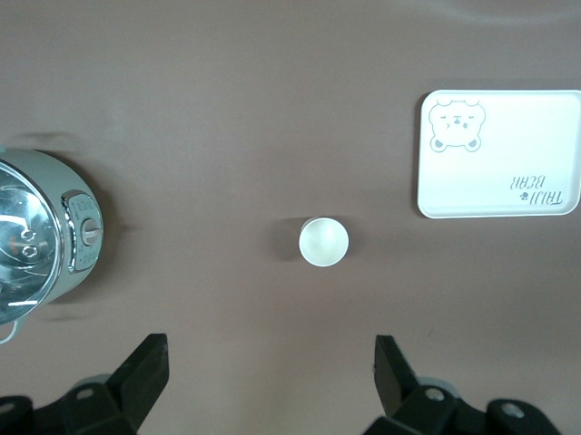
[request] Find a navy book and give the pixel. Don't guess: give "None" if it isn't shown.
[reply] None
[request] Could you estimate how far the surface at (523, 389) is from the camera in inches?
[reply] Approx. 27.9 inches
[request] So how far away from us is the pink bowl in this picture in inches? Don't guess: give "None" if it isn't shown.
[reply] None
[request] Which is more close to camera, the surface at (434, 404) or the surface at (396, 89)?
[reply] The surface at (434, 404)
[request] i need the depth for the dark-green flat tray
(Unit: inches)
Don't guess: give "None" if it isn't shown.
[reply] None
